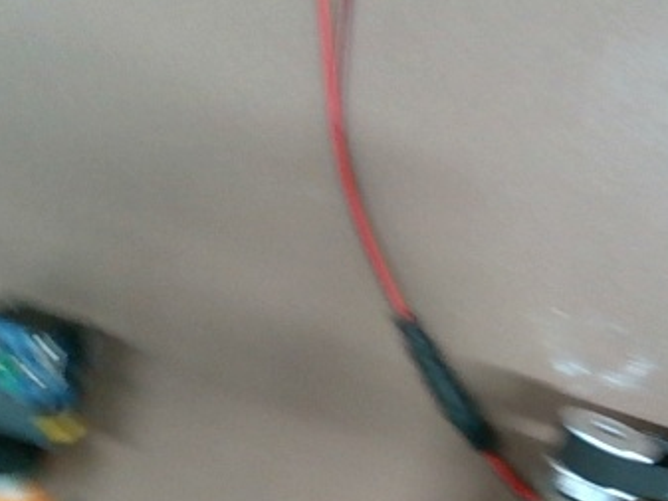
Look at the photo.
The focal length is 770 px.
**distance camera point (66, 410)**
approx. 293 millimeters

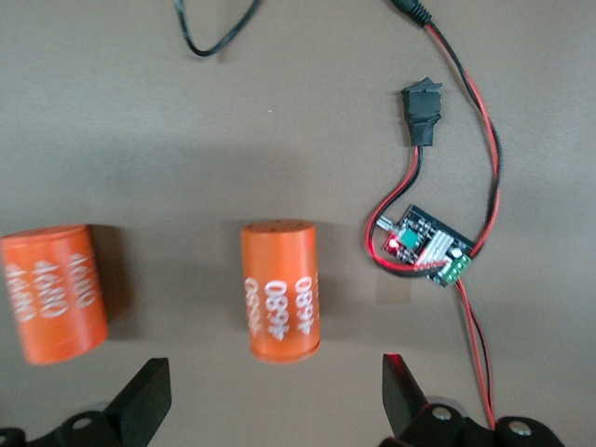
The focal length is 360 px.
**distance camera point (37, 153)**
approx. 241 millimeters

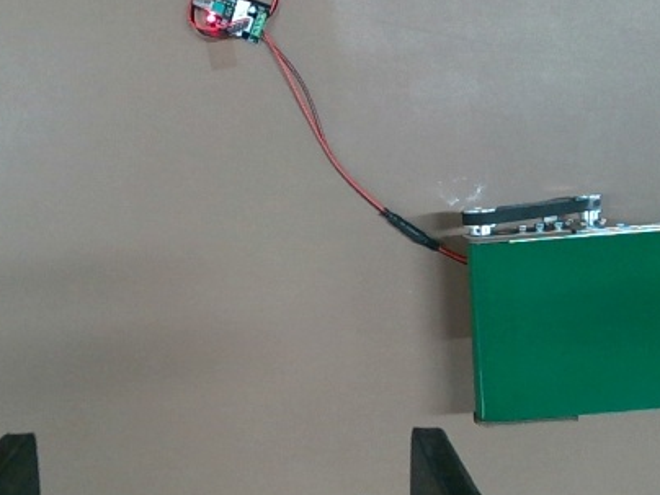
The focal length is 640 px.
**distance camera point (425, 298)**
approx. 594 millimeters

